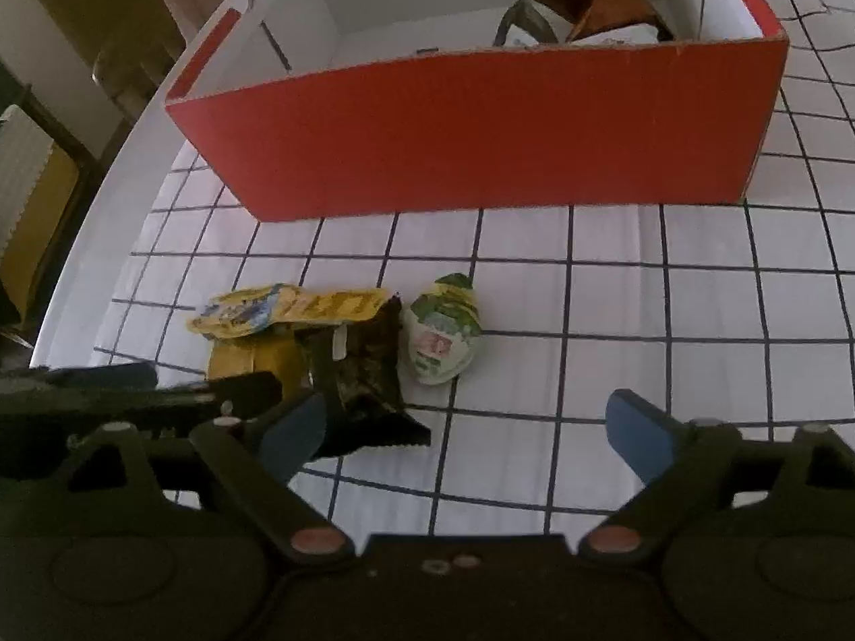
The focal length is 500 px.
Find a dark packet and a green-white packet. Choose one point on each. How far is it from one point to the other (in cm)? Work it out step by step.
Dark packet: at (359, 372), depth ≈ 20.5 cm
Green-white packet: at (445, 340), depth ≈ 21.8 cm
Gap in the image plane ≈ 3.8 cm
Depth gap = 21.8 - 20.5 = 1.3 cm
Straight-line distance = √(gap in the image plane² + depth gap²) = √(3.8² + 1.3²) = 4.0 cm
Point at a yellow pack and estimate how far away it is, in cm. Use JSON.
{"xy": [276, 309], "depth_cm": 23.7}
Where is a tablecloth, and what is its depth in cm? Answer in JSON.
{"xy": [781, 305], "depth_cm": 20.5}
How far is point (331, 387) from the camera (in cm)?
19.9
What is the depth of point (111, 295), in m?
0.301
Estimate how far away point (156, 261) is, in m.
0.303
